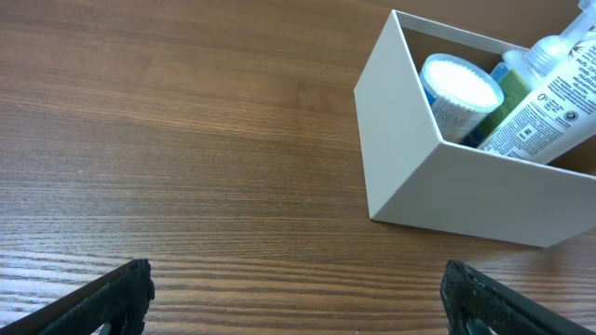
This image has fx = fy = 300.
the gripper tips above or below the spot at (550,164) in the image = below
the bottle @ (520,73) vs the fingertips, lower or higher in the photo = higher
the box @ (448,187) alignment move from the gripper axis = right: 108 millimeters / down: 36 millimeters
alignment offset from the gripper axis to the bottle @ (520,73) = right: 215 millimeters / up: 27 millimeters
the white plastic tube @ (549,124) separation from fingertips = 254 millimeters
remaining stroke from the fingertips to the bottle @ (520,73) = 233 millimeters
